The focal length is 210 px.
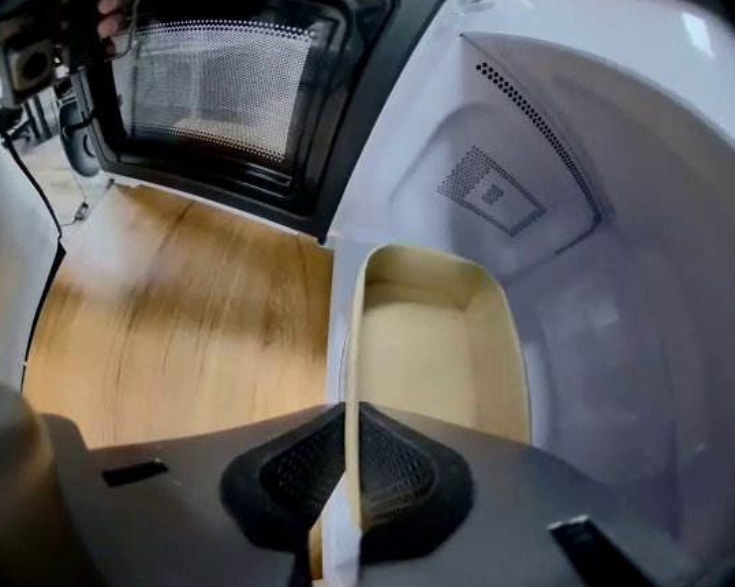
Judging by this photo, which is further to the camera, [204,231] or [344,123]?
[204,231]

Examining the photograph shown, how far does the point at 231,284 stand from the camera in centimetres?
17.4

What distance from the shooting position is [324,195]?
0.567 feet

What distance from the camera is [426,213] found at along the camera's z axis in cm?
17.4

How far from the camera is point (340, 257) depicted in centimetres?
21.6

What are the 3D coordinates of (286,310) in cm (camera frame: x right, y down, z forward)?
(-7.6, 1.6, 18.4)

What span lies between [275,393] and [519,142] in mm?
256

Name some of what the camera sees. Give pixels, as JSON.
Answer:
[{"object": "cream rectangular container", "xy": [437, 358]}]

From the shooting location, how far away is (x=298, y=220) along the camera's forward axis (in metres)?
0.197

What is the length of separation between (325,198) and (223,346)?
15.7 cm

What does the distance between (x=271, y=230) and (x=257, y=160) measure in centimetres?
7.5

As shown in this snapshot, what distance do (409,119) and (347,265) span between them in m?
0.139

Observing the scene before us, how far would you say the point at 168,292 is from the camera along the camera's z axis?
0.145 meters

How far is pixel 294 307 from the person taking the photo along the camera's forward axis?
18.8cm

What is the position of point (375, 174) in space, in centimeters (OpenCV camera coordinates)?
(0.6, -9.0, 14.6)

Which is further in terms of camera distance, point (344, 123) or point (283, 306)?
point (283, 306)

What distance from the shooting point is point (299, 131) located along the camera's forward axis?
136 millimetres
